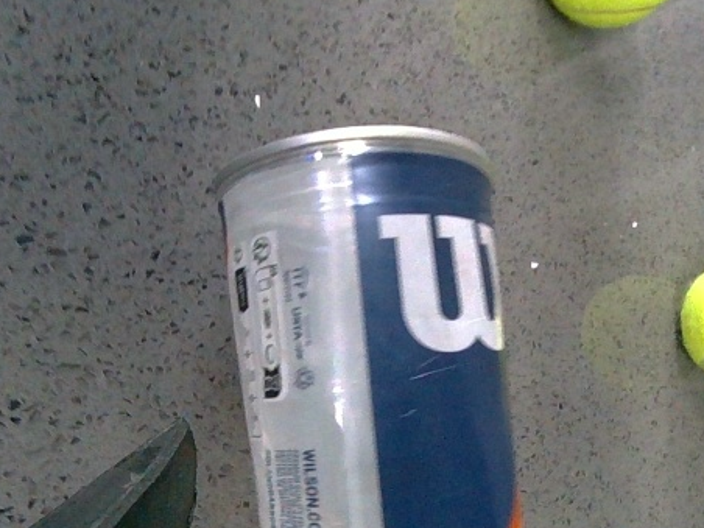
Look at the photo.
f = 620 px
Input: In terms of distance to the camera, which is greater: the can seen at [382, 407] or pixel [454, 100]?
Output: pixel [454, 100]
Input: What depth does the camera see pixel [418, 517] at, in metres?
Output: Roughly 0.114 m from the viewpoint.
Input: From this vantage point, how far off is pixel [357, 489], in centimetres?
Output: Approximately 11.4 cm.
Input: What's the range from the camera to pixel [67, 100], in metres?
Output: Roughly 0.182 m.
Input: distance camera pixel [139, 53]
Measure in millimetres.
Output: I'd estimate 195 mm.
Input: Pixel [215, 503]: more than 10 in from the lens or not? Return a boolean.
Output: false
